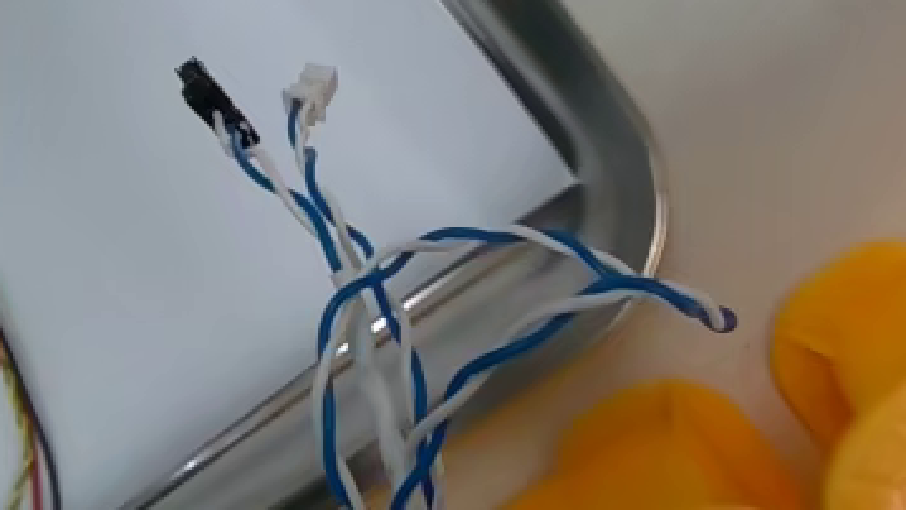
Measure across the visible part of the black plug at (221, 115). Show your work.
Physical span ≈ 2.3 cm
Edge pixels: (181, 67), (247, 147)
Span in pixels = sqrt((247 - 181)^2 + (147 - 67)^2) = 104 px
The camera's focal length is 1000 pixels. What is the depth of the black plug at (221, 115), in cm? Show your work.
Depth = focal length * physical span / span in pixels = 1000 * 2.3 / 104 = 22.1 cm
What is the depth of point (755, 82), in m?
0.226
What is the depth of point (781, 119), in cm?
22.8
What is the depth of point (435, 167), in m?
0.231
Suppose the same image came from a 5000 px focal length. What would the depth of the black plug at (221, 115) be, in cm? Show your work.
Depth = focal length * physical span / span in pixels = 5000 * 2.3 / 104 = 110.6 cm
